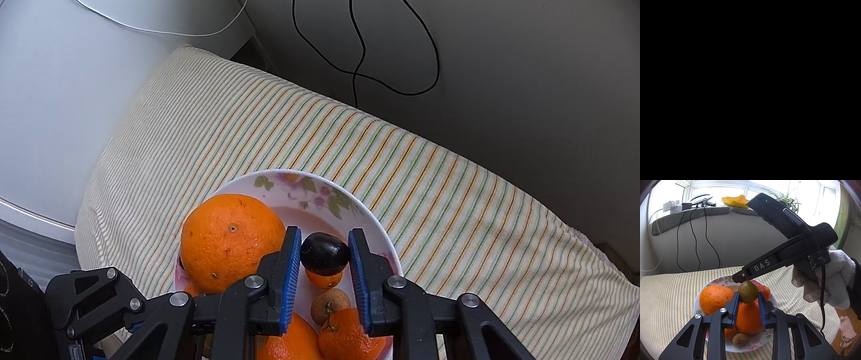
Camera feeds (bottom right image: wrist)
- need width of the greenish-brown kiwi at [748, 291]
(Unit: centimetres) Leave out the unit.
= 2.9
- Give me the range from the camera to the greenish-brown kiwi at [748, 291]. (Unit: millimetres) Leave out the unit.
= 106
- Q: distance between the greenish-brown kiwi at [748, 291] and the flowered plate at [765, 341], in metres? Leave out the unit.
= 0.102
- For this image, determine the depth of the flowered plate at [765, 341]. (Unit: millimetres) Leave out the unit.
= 112
